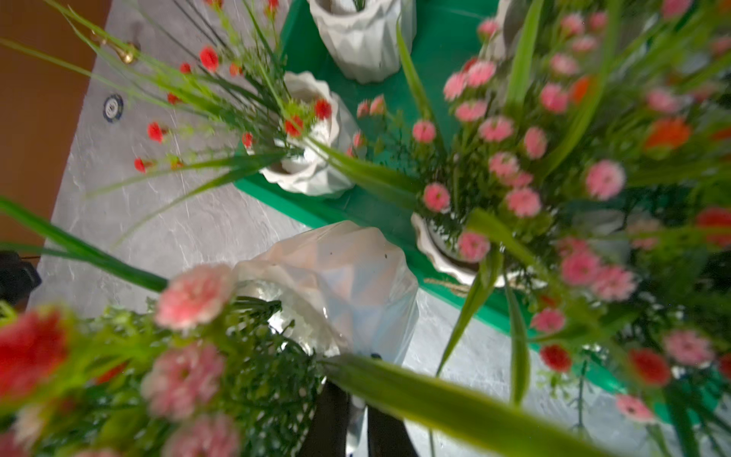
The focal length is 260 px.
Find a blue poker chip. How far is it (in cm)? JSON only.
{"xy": [112, 103], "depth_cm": 38.7}
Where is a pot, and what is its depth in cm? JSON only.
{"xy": [359, 35], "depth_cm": 21.5}
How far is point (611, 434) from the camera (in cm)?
20.6
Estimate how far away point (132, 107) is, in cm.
37.8
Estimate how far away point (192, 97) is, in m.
0.151
